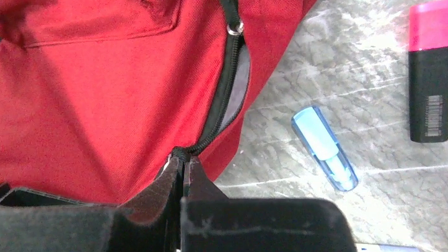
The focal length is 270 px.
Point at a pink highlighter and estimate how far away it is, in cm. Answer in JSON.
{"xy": [433, 71], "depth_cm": 19.6}
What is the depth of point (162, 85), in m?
0.198
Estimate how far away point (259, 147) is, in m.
0.272
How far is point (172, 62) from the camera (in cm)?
19.6
